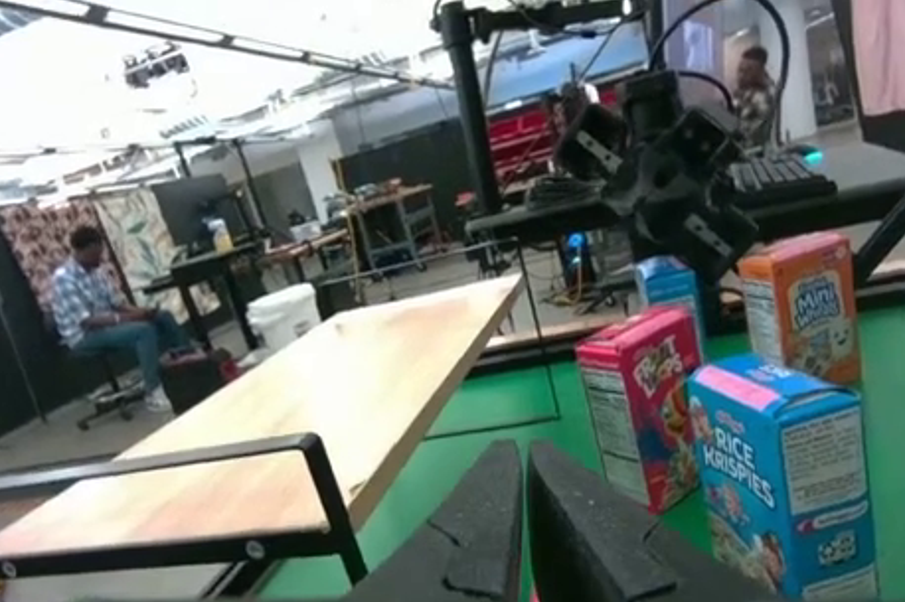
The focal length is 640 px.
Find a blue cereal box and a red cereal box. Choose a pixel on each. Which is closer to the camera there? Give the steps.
Blue cereal box: at (777, 419), depth ≈ 27.0 cm
Red cereal box: at (641, 358), depth ≈ 40.7 cm
Depths: 27.0 < 40.7
Closer: blue cereal box
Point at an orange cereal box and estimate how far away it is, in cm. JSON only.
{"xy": [799, 273], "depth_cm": 50.4}
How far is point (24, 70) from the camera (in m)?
4.507
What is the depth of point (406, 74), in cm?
467.0
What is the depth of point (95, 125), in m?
4.681
